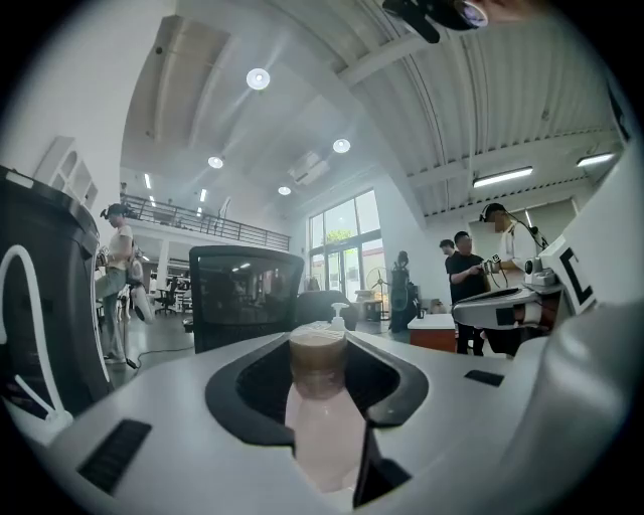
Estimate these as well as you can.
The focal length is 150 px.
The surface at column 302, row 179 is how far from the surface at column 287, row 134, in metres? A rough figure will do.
1.67 m
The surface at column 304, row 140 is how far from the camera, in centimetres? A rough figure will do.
426 cm
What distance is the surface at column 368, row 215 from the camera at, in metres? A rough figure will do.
5.29 m
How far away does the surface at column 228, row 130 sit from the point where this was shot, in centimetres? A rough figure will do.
350 cm
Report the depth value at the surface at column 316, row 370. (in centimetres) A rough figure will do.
8 cm
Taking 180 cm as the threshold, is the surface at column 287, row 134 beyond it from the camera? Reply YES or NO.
YES
